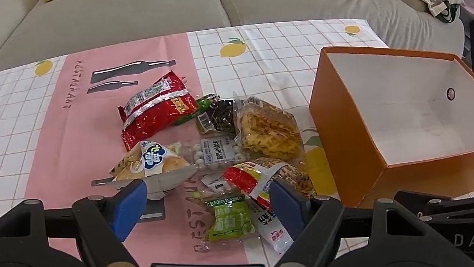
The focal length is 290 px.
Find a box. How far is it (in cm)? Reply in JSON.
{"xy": [402, 119], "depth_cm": 42.7}
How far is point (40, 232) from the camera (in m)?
0.070
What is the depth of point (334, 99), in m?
0.352
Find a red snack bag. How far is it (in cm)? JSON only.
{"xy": [152, 109], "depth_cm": 41.8}
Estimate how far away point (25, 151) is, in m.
0.416
